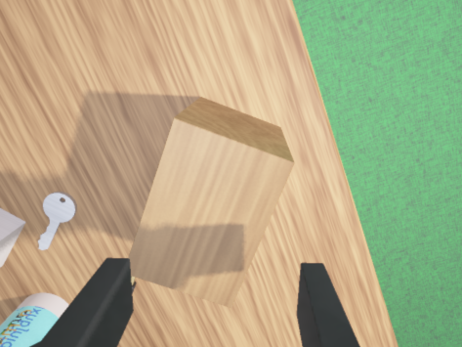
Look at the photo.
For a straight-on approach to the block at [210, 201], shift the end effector 1 centimetre to the left and 2 centimetres up.
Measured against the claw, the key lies left.
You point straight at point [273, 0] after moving 3 centimetres to the right and 11 centimetres up.
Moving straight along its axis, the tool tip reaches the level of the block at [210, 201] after 4 centimetres.
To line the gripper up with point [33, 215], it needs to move 14 centimetres to the left.
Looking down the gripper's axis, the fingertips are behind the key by 12 centimetres.
